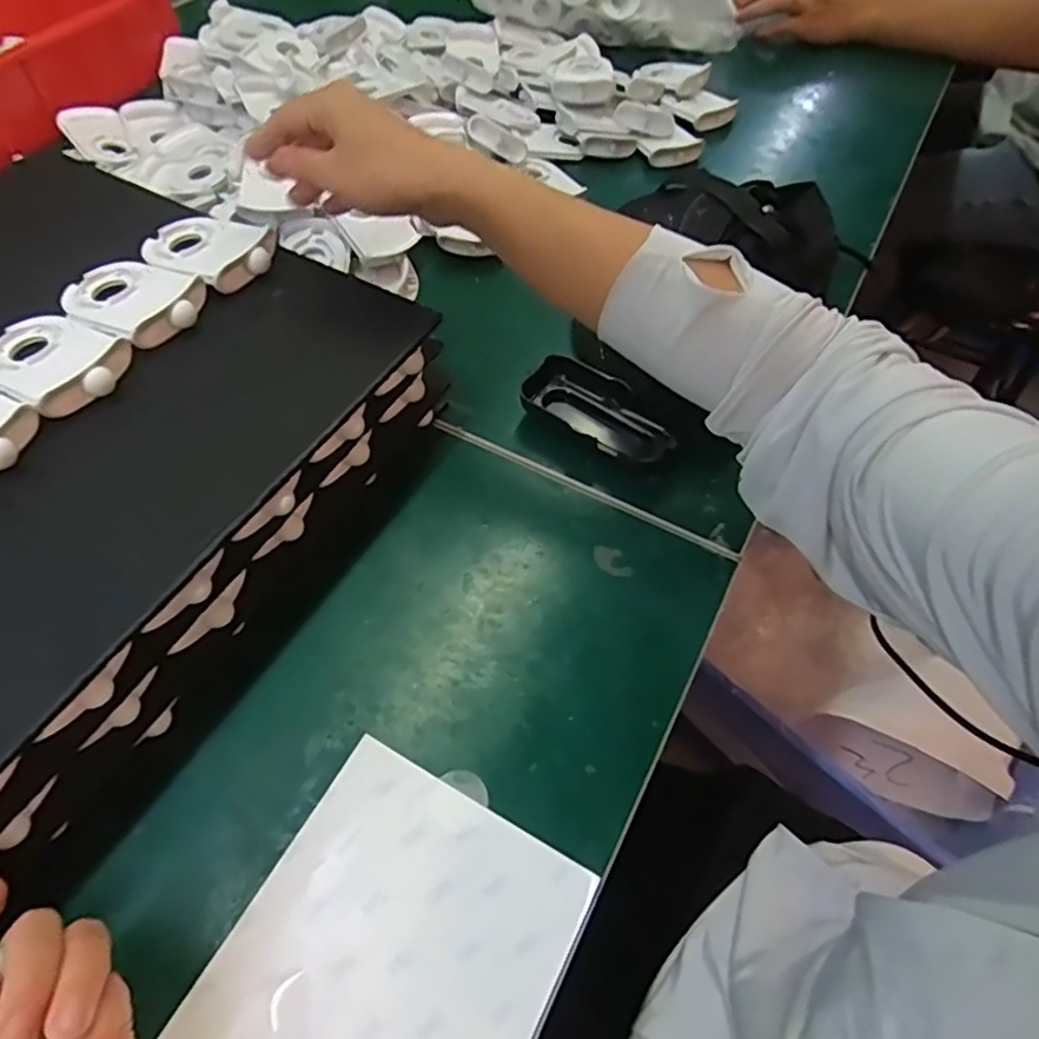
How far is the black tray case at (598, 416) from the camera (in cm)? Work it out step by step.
Endpoints: (535, 369), (673, 450)
Physical size ≈ 10.9 cm
Size in pixels = √((673 - 535)² + (450 - 369)²) = 160 px
Focal length ≈ 660 px
Depth = focal length · physical size / size in pixels = 660 · 10.9 / 160 = 45.0 cm
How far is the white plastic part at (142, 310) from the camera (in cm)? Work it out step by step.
Endpoints: (66, 287), (196, 321)
Physical size ≈ 8.1 cm
Size in pixels = √((196 - 66)² + (321 - 287)²) = 134 px
Depth = focal length · physical size / size in pixels = 660 · 8.1 / 134 = 39.9 cm
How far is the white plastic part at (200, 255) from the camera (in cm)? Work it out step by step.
Endpoints: (142, 246), (271, 265)
Physical size ≈ 8.4 cm
Size in pixels = √((271 - 142)² + (265 - 246)²) = 130 px
Depth = focal length · physical size / size in pixels = 660 · 8.4 / 130 = 42.6 cm
